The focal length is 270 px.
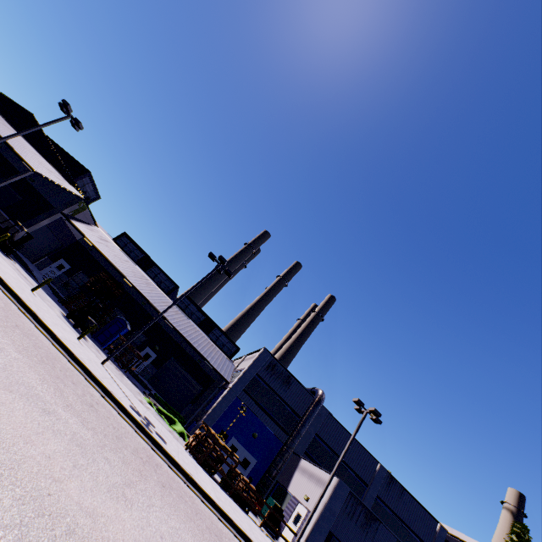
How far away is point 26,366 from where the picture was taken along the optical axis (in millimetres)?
7398

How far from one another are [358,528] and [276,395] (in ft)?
36.5

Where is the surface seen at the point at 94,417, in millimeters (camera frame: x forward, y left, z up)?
(8562, 5579, -4642)

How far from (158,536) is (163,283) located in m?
33.6

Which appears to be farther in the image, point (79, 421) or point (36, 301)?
point (36, 301)

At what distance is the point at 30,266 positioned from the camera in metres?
25.7

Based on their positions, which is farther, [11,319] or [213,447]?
[213,447]

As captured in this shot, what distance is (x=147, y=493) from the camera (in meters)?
7.29

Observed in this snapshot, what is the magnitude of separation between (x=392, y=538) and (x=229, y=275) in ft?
66.9

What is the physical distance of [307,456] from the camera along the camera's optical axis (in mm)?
25031

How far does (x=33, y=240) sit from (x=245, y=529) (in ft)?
104

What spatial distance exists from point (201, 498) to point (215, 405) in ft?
43.3

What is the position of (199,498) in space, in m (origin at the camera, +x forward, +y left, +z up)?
(11.20, 2.96, -9.39)

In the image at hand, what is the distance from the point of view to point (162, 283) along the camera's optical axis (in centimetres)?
3691

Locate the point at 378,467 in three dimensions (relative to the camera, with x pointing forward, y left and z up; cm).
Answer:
(2647, -1046, -1923)

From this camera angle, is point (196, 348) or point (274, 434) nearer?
point (274, 434)

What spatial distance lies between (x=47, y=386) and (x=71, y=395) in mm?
1301

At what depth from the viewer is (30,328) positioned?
10719 mm

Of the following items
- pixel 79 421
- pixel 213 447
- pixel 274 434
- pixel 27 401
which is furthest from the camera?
pixel 274 434

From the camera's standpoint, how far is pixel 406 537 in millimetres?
25234

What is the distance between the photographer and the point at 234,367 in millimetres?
32156

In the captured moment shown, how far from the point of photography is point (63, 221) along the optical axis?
2859 cm

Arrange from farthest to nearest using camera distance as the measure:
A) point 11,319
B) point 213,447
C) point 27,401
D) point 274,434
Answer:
point 274,434, point 213,447, point 11,319, point 27,401
